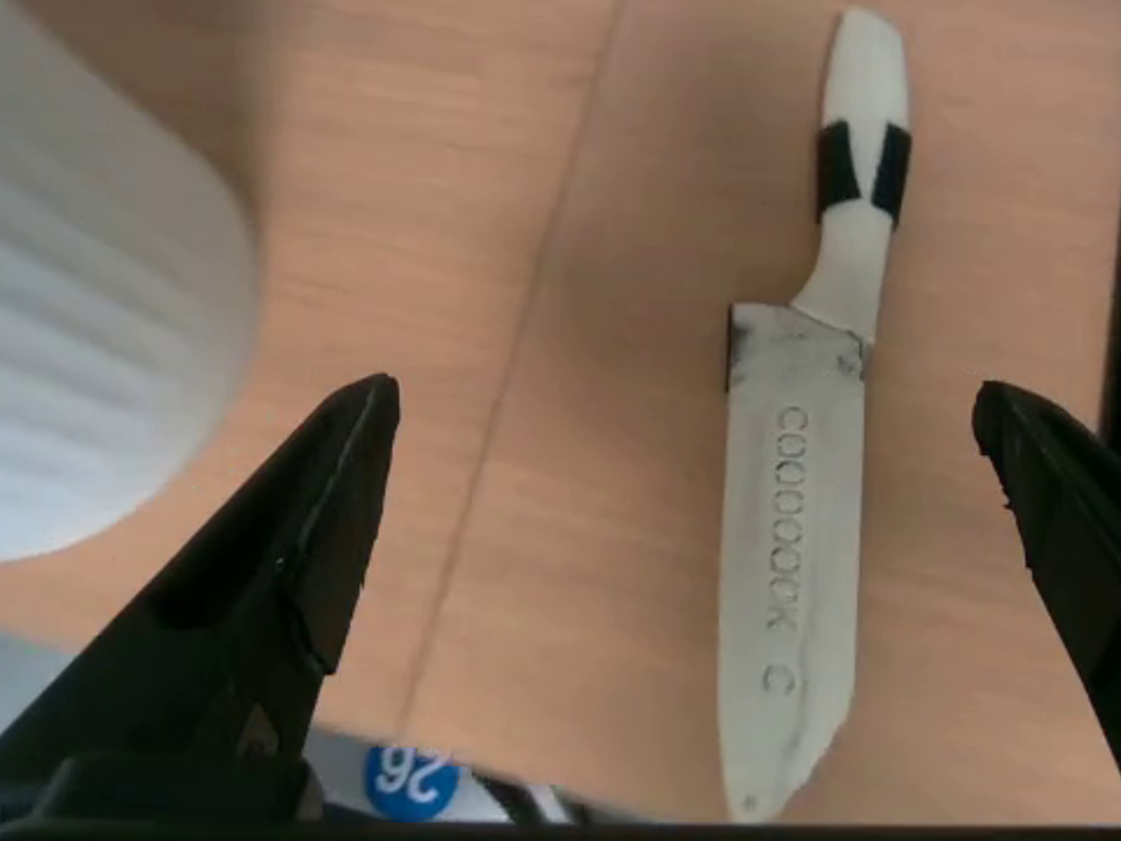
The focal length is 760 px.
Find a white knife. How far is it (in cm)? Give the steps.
Pixel: (804, 342)
Edge pixels: (728, 408), (863, 422)
Size in pixels = √((863 − 728)² + (422 − 408)²) = 136 px
True size ≈ 4.4 cm
Depth = focal length × true size ÷ size in pixels = 760 × 4.4 ÷ 136 = 24.6 cm
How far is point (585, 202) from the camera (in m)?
0.278
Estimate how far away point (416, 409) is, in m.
0.262
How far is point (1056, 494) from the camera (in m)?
0.102
